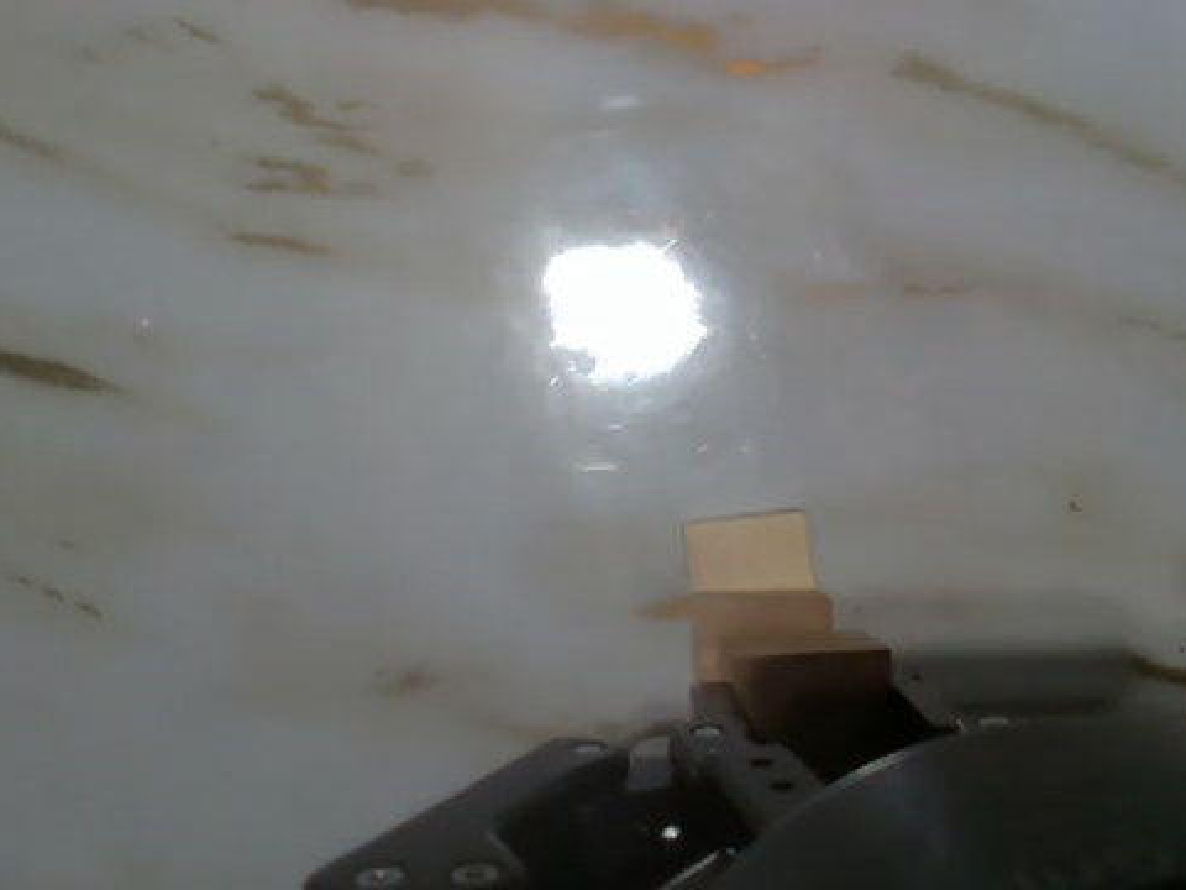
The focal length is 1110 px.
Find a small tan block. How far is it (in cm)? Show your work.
Position in the image: (747, 552)
Edges: (688, 555), (809, 550)
Apparent size = sqrt((809 - 688)^2 + (555 - 550)^2) = 121 px
Real size: about 3.2 cm
Distance = focal length * real size / apparent size = 1110 * 3.2 / 121 = 29.4 cm
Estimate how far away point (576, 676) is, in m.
0.297
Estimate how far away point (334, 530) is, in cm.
30.3
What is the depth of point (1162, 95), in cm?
28.8
